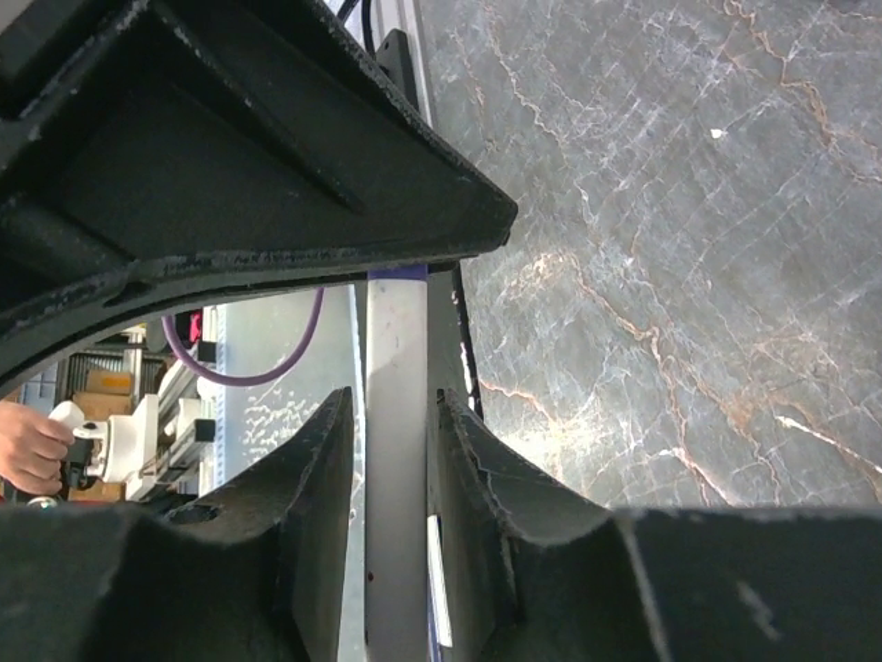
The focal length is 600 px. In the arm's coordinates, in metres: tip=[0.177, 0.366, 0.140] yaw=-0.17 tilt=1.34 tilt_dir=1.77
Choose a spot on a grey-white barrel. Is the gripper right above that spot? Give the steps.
Grey-white barrel: pixel (394, 483)
Where the gripper would land: (693, 427)
Error right in the picture ~ 0.020 m, after correcting for the viewing angle (in raw pixels, the point is left of the landing spot)
Error up in the picture ~ -0.021 m
Picture right, in the arm's axes = (cos(yaw), sin(yaw)) = (cos(-0.17), sin(-0.17)) = (0.986, -0.169)
Picture up, in the arm's axes = (-sin(yaw), cos(yaw)) = (0.169, 0.986)
Move = error right * picture right + error up * picture up = 0.020 * (0.986, -0.169) + (-0.021) * (0.169, 0.986) = (0.016, -0.024) m
Goal = tip + move = (0.177, 0.366) + (0.016, -0.024) = (0.193, 0.342) m
Length of the move = sqrt(0.016**2 + (-0.024)**2) = 0.029 m
Lined up (within 0.02 m)? 0.029 >= 0.02, so no
